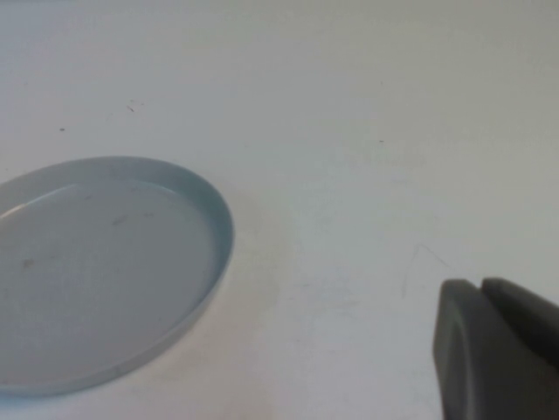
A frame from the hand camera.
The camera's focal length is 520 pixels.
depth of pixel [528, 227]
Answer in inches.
12.8 in
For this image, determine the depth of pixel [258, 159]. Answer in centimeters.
38.8 cm
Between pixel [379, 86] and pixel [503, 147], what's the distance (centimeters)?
12.6 cm
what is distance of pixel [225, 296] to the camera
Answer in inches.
11.4 in
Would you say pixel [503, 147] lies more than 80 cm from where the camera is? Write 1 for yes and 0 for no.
0
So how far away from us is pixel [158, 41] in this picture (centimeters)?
55.3 cm
